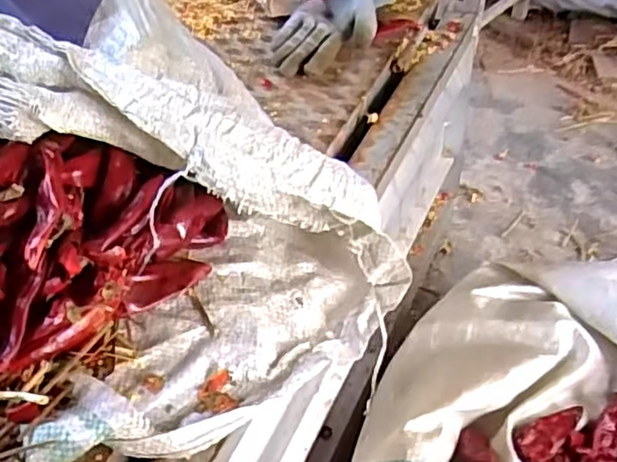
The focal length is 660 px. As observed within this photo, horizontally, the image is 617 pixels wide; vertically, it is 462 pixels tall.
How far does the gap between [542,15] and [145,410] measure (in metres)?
1.45

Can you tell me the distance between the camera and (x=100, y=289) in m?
0.41

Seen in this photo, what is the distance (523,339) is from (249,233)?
34.7 cm

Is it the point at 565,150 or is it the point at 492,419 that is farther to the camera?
the point at 565,150

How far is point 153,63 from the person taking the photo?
503 mm

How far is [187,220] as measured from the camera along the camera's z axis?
0.48 m

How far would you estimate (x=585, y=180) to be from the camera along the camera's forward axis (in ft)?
4.39

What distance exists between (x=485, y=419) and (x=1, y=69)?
0.56 metres

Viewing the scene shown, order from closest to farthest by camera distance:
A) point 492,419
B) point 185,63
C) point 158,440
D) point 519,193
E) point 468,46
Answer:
point 158,440 < point 185,63 < point 492,419 < point 468,46 < point 519,193

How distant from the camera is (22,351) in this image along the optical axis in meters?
0.39

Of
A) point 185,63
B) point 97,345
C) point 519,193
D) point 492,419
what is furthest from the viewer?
point 519,193

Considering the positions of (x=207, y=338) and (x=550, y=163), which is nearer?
(x=207, y=338)

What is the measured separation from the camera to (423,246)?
0.90m

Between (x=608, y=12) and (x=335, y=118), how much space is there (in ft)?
3.56

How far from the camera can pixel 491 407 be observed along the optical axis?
0.67 meters

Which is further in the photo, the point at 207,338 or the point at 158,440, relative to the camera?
the point at 207,338

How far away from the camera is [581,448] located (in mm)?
672

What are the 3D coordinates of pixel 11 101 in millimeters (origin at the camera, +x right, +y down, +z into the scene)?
(-183, -80, 396)

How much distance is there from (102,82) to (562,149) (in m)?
1.18

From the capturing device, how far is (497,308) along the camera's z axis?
742mm

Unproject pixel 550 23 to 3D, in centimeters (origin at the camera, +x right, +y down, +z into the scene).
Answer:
(52.5, -45.3, 157.1)

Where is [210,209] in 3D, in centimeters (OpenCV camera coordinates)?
(-7.4, -1.6, 49.1)

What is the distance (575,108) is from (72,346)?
1291mm
